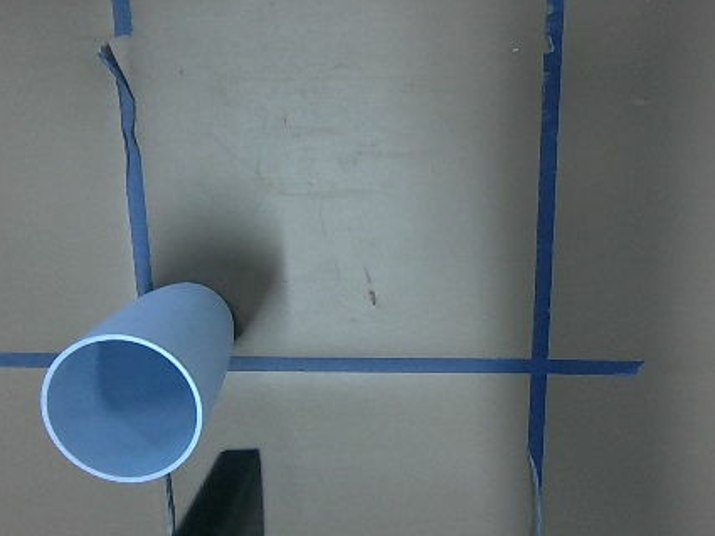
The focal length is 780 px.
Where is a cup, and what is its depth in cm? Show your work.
Pixel: (128, 397)
Edges: (62, 452), (232, 325)
Apparent size = √((232 − 62)² + (452 − 325)²) = 212 px
Actual size ≈ 10.9 cm
Distance from the camera = focal length × actual size / apparent size = 780 × 10.9 / 212 = 40.1 cm
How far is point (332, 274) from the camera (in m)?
0.469
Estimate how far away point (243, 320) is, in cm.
47.8
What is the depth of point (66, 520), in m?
0.515
